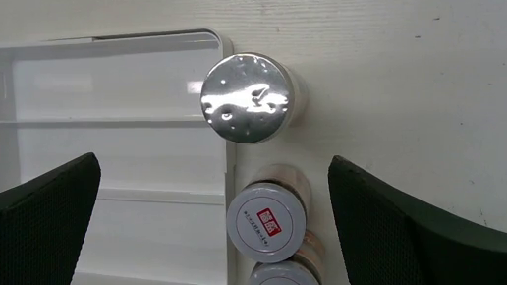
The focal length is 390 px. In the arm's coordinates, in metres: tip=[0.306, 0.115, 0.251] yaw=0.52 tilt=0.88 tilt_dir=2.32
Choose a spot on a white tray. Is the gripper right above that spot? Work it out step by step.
White tray: at (116, 98)
Going straight down, the gripper lands at: (258, 140)
Error right in the picture ~ -0.185 m
Error up in the picture ~ 0.027 m
Picture right, in the arm's axes = (cos(yaw), sin(yaw)) = (cos(0.52), sin(0.52)) = (0.868, 0.497)
Picture up, in the arm's axes = (-sin(yaw), cos(yaw)) = (-0.497, 0.868)
Move = error right * picture right + error up * picture up = -0.185 * (0.868, 0.497) + 0.027 * (-0.497, 0.868) = (-0.174, -0.069) m
Target = tip + move = (0.306, 0.115) + (-0.174, -0.069) = (0.132, 0.046) m
Length of the move = sqrt((-0.174)**2 + (-0.069)**2) = 0.187 m
Lined up (within 0.02 m)? 0.187 >= 0.02, so no
